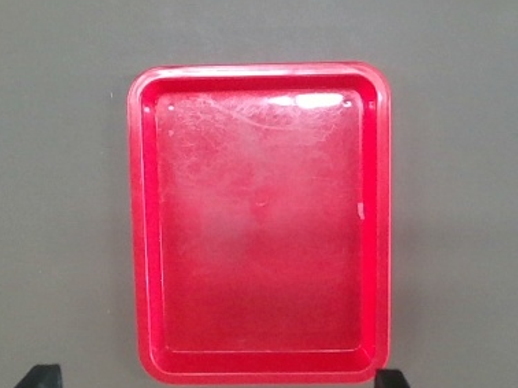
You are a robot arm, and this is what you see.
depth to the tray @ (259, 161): 56.9 centimeters.
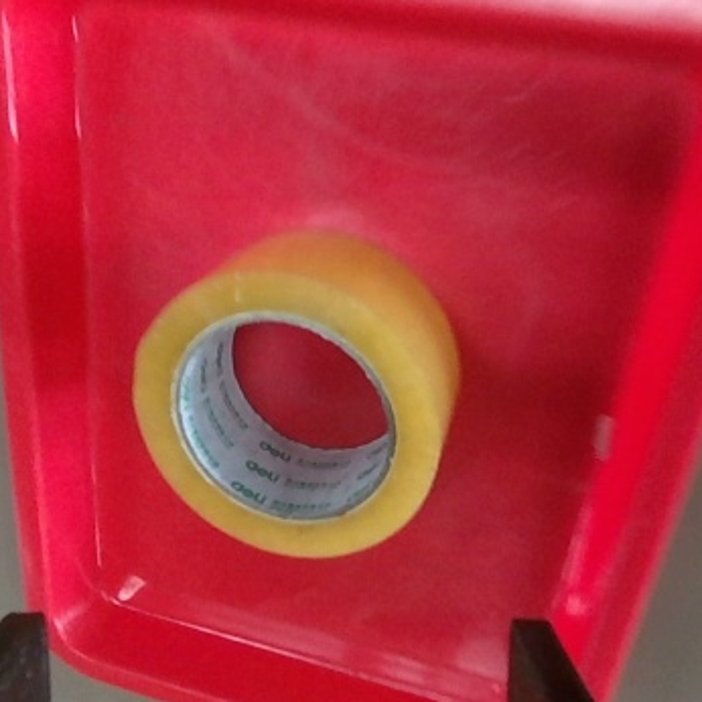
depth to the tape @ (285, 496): 30.5 centimeters.
